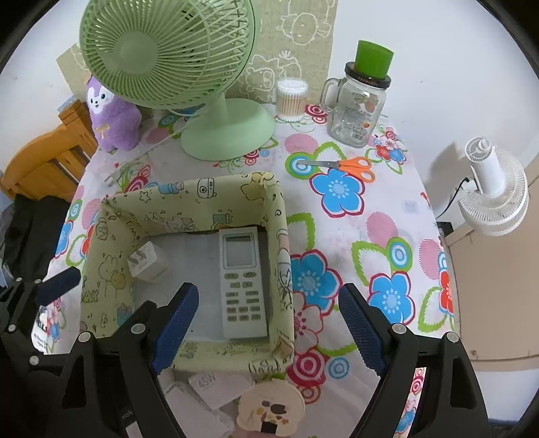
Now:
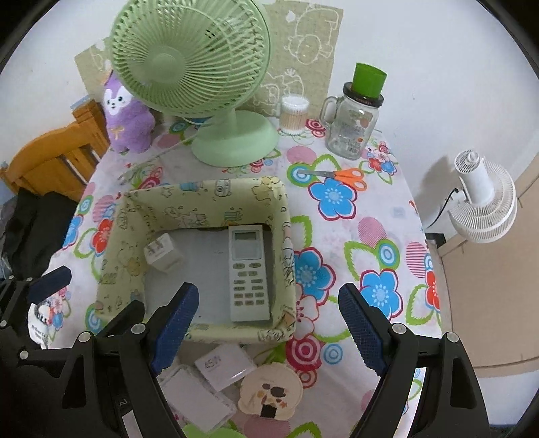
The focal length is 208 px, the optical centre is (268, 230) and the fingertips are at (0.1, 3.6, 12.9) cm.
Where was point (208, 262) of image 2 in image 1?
[199, 270]
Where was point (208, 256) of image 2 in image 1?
[199, 264]
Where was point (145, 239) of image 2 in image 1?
[130, 247]
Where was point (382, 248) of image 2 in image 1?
[394, 248]
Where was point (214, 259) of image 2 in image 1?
[205, 267]
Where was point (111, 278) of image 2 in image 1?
[93, 295]
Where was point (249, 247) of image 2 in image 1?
[242, 253]
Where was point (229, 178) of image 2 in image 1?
[216, 175]
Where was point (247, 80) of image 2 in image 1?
[231, 60]
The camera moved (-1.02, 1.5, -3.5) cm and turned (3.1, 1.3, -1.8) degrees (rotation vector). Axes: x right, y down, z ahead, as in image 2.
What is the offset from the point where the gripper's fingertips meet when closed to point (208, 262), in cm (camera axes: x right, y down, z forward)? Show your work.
Same point in image 1: (199, 270)
Lens distortion: small
Corrected for the turn = (199, 270) rotated by (-3.1, -1.3, 1.8) degrees = (191, 280)
Parallax in y = 280 − 262 = 18 px
Pixels from centre = 280 − 230 = 50 px
Depth = (focal length × move down − pixels from centre × move ahead) / parallax = (208 × 1.5 − 50 × (-3.5)) / 18 = (312 − (-175)) / 18 = 487 / 18 = 27.1 cm
Right of the camera ≈ -8.1 cm
Down from the camera ≈ 4.3 cm
Offset = (right, down, depth) − fingertips = (-8.1, 4.3, 27.1) − (0.1, 3.6, 12.9) = (-8.2, 0.7, 14.2) cm
Is that point where the fingertips would close? no
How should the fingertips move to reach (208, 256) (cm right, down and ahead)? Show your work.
Same point in image 1: (199, 264)
Lens distortion: small
Corrected for the turn = (199, 264) rotated by (-3.1, -1.3, 1.8) degrees = (192, 274)
Parallax in y = 274 − 256 = 18 px
Pixels from centre = 274 − 230 = 44 px
Depth = (focal length × move down − pixels from centre × move ahead) / parallax = (208 × 1.5 − 44 × (-3.5)) / 18 = (312 − (-154)) / 18 = 466 / 18 = 25.9 cm
Right of the camera ≈ -7.7 cm
Down from the camera ≈ 3.4 cm
Offset = (right, down, depth) − fingertips = (-7.7, 3.4, 25.9) − (0.1, 3.6, 12.9) = (-7.8, -0.2, 13.0) cm
Is that point where the fingertips would close? no
